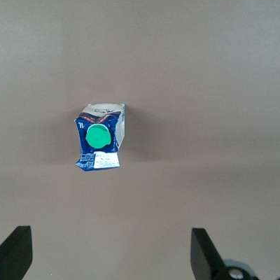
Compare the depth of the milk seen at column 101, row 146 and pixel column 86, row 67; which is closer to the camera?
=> the milk seen at column 101, row 146
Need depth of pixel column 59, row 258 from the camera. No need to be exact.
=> 64cm
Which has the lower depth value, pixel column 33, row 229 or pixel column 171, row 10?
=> pixel column 171, row 10
